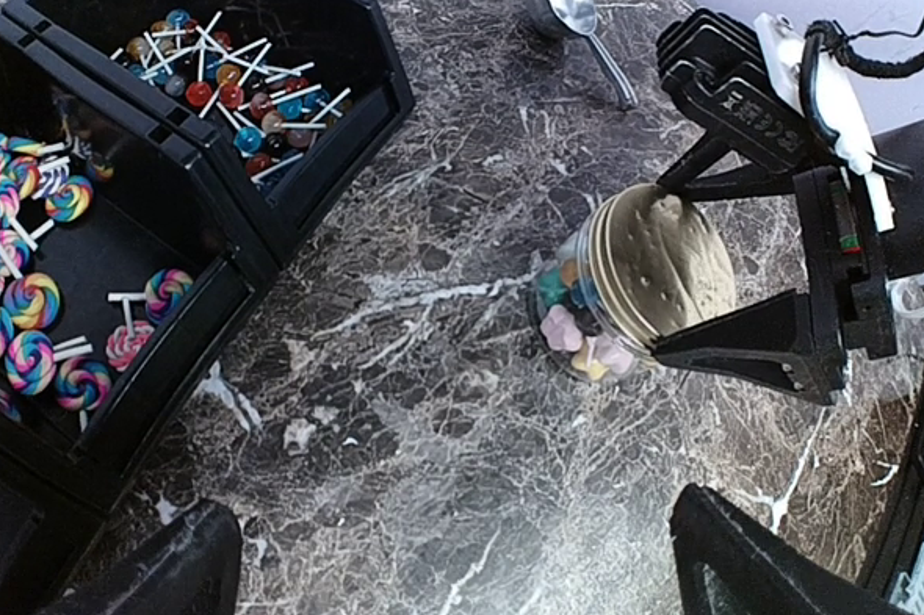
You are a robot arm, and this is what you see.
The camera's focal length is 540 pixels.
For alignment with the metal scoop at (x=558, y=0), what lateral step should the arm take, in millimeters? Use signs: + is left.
-78

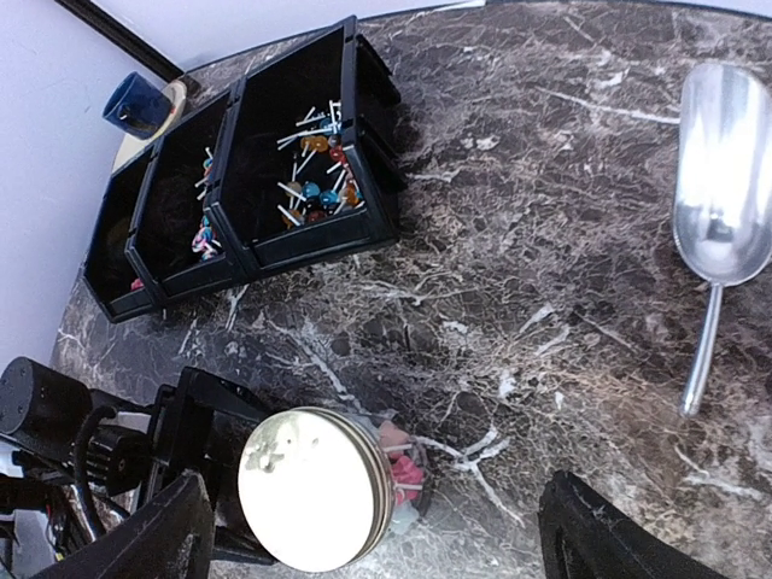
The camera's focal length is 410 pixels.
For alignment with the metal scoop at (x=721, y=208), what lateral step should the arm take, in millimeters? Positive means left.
-160

